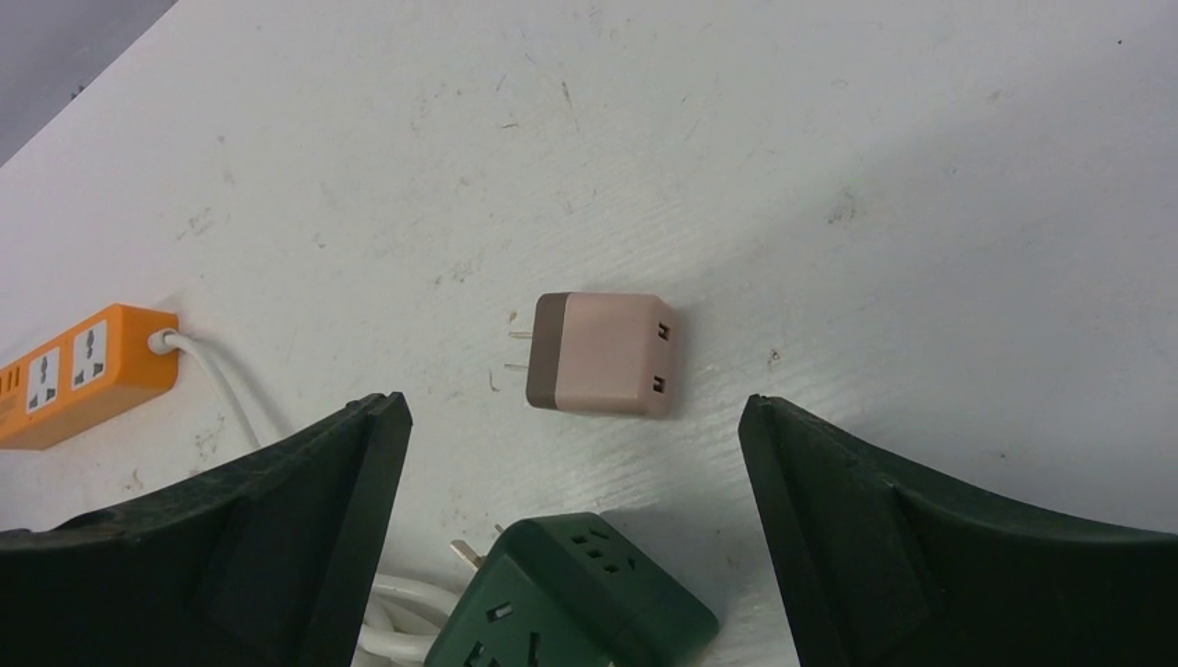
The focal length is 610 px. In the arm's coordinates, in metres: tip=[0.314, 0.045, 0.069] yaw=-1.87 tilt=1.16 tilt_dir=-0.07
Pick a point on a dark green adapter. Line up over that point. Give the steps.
Dark green adapter: at (573, 607)
Going straight down, the gripper lands at: (659, 424)
Gap right in the picture ≈ -0.007 m
Gap up in the picture ≈ -0.050 m
Picture right, in the arm's axes = (cos(yaw), sin(yaw)) = (cos(-1.87), sin(-1.87)) = (-0.295, -0.956)
Picture up, in the arm's axes = (-sin(yaw), cos(yaw)) = (0.956, -0.295)
Move = gap right × picture right + gap up × picture up = -0.007 × (-0.295, -0.956) + (-0.050) × (0.956, -0.295) = (-0.046, 0.021) m
Goal = tip + move = (0.314, 0.045) + (-0.046, 0.021) = (0.268, 0.066) m
Distance to move = √((-0.046)² + 0.021²) = 0.051 m
Lined up before the move (within 0.02 m)? 0.051 ≥ 0.02, so no
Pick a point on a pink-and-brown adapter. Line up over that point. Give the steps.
Pink-and-brown adapter: at (600, 355)
Going straight down, the gripper lands at: (659, 424)
Gap right in the picture ≈ -0.013 m
Gap up in the picture ≈ 0.022 m
Picture right, in the arm's axes = (cos(yaw), sin(yaw)) = (cos(-1.87), sin(-1.87)) = (-0.295, -0.956)
Picture up, in the arm's axes = (-sin(yaw), cos(yaw)) = (0.956, -0.295)
Move = gap right × picture right + gap up × picture up = -0.013 × (-0.295, -0.956) + 0.022 × (0.956, -0.295) = (0.025, 0.006) m
Goal = tip + move = (0.314, 0.045) + (0.025, 0.006) = (0.339, 0.051) m
Distance to move = √(0.025² + 0.006²) = 0.026 m
Lined up before the move (within 0.02 m)? 0.026 ≥ 0.02, so no
